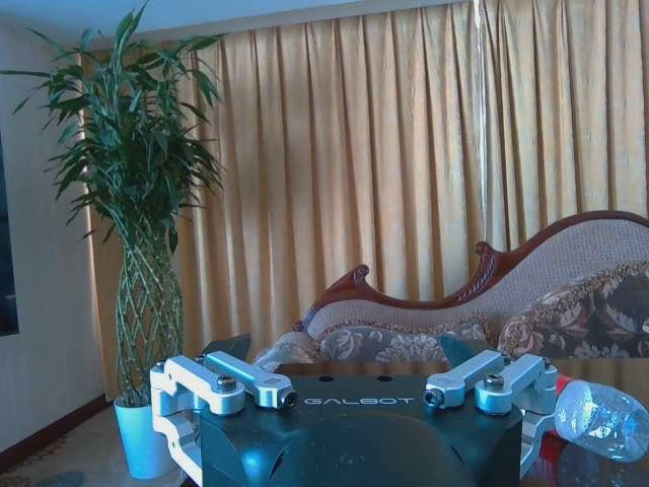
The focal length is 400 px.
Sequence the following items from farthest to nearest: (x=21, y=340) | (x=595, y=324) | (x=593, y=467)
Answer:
(x=21, y=340)
(x=595, y=324)
(x=593, y=467)

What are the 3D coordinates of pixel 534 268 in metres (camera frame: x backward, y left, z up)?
(-1.749, -0.920, -0.086)

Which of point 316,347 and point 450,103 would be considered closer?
point 316,347

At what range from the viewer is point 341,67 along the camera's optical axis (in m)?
2.39

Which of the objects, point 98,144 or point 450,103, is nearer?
point 98,144

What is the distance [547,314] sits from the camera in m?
1.53

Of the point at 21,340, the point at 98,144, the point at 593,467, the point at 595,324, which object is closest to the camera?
the point at 593,467

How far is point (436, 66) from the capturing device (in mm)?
2316

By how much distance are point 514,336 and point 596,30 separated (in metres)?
1.89

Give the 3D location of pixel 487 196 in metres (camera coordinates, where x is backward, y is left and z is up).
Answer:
(-2.297, -0.931, 0.304)

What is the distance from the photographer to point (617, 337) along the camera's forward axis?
4.750 ft

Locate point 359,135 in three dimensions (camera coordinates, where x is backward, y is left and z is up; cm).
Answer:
(-239.1, -20.1, 68.0)

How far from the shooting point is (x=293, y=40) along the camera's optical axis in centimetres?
242.2

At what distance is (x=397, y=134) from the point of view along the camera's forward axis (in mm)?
2357

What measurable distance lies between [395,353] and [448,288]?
2.976ft

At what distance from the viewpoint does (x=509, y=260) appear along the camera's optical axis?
1.80 metres

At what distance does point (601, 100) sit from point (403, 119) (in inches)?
43.75

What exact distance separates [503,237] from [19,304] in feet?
8.79

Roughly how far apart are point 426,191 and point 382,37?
952mm

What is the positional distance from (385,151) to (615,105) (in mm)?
1301

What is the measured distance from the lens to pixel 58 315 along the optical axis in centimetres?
232.6

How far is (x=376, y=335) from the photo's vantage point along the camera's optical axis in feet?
5.33
